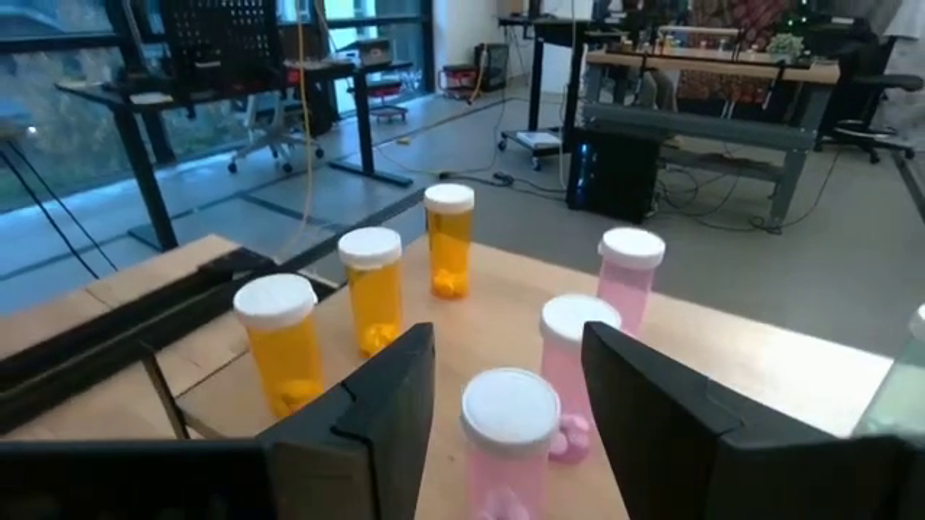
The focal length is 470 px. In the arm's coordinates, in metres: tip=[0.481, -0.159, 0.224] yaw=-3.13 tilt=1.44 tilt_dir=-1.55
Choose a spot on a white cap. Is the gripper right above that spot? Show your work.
White cap: pixel (275, 301)
Where the gripper would land: (515, 423)
Gap right in the picture ≈ -0.079 m
Gap up in the picture ≈ 0.047 m
Picture right, in the arm's axes = (cos(yaw), sin(yaw)) = (cos(-3.13), sin(-3.13)) = (-1.000, -0.012)
Picture up, in the arm's axes = (-sin(yaw), cos(yaw)) = (0.012, -1.000)
Move = gap right × picture right + gap up × picture up = -0.079 × (-1.000, -0.012) + 0.047 × (0.012, -1.000) = (0.080, -0.046) m
Goal = tip + move = (0.481, -0.159) + (0.080, -0.046) = (0.561, -0.205) m
Distance to move = √(0.080² + (-0.046)²) = 0.092 m
Lined up (within 0.02 m)? 0.092 ≥ 0.02, so no
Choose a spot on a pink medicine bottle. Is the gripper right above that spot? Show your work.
Pink medicine bottle: pixel (630, 247)
Where the gripper would land: (515, 423)
Gap right in the picture ≈ 0.056 m
Gap up in the picture ≈ 0.092 m
Picture right, in the arm's axes = (cos(yaw), sin(yaw)) = (cos(-3.13), sin(-3.13)) = (-1.000, -0.012)
Picture up, in the arm's axes = (-sin(yaw), cos(yaw)) = (0.012, -1.000)
Move = gap right × picture right + gap up × picture up = 0.056 × (-1.000, -0.012) + 0.092 × (0.012, -1.000) = (-0.055, -0.093) m
Goal = tip + move = (0.481, -0.159) + (-0.055, -0.093) = (0.426, -0.252) m
Distance to move = √((-0.055)² + (-0.093)²) = 0.108 m
Lined up (within 0.02 m)? 0.108 ≥ 0.02, so no
